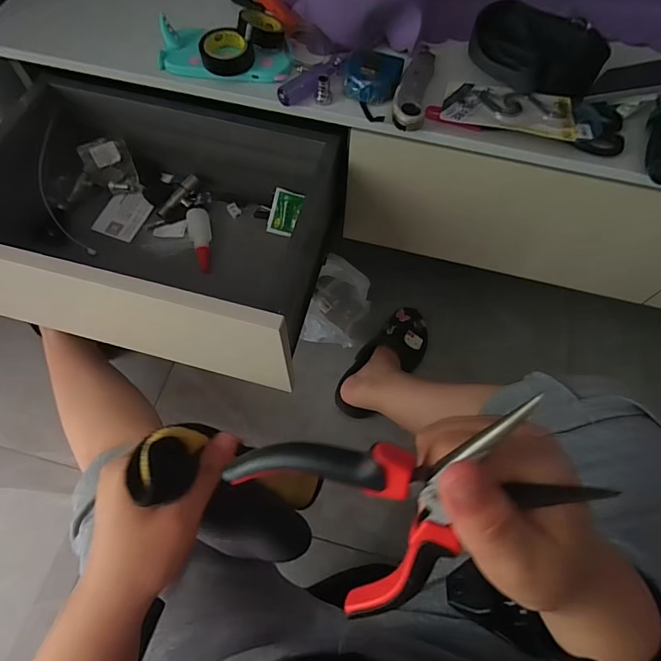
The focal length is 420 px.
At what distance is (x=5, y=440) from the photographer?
804mm

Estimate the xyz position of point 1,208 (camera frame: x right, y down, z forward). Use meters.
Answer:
(-0.446, -0.166, 0.574)

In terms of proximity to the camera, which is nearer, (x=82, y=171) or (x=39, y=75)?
(x=39, y=75)

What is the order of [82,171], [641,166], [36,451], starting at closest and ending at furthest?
1. [641,166]
2. [82,171]
3. [36,451]

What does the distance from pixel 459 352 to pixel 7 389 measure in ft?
3.047

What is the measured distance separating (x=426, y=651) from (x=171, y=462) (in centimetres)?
29.8

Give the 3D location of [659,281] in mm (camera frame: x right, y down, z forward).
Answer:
(494, -73, 636)

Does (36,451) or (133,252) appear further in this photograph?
(36,451)

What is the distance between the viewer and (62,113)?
620 mm

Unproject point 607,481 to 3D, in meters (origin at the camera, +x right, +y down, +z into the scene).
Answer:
(0.269, 0.146, 0.411)

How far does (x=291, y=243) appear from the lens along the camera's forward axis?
0.516 m

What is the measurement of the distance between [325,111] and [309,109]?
0.78 inches

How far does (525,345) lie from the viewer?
899mm

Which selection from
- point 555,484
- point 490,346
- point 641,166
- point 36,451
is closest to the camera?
point 555,484

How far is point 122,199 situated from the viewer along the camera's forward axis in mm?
690

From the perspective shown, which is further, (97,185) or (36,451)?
(36,451)

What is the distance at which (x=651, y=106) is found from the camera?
1.689 feet

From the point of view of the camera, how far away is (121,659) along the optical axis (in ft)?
0.810

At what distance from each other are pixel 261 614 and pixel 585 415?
0.395 metres

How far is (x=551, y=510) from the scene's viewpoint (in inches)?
6.14

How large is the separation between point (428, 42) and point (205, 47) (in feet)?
0.963

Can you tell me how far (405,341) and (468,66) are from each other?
1.517ft

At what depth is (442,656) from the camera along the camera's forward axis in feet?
1.180
